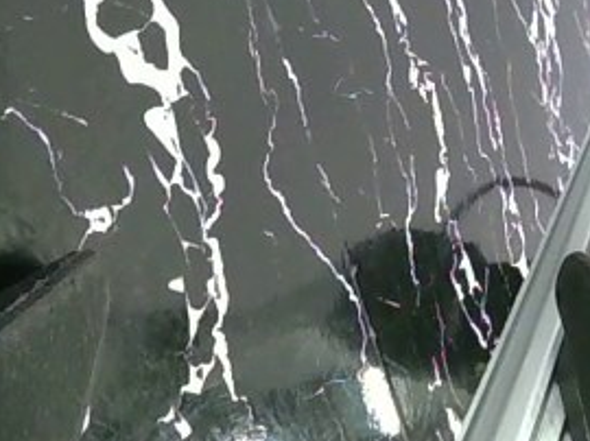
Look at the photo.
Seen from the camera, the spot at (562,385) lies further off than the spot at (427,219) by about 11 cm.
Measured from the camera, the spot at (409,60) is 29 cm away.
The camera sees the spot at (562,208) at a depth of 44 cm.
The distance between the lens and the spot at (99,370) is 16 cm.
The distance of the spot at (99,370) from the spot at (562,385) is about 29 cm.
